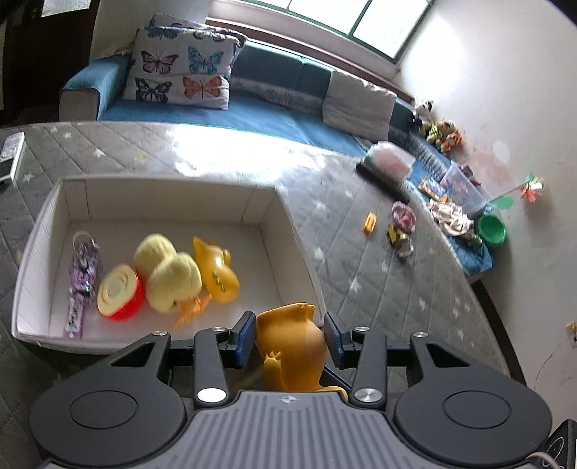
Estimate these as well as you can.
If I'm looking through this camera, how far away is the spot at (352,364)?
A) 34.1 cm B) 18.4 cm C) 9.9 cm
C)
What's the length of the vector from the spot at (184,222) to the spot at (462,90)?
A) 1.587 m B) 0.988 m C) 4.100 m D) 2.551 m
D)
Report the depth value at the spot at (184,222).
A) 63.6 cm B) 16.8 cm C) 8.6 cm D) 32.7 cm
D)
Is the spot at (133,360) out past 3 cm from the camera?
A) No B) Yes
B)
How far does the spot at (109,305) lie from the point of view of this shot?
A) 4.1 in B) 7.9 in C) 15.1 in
B)
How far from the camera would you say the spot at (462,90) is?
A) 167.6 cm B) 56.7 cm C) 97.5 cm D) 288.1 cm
A)
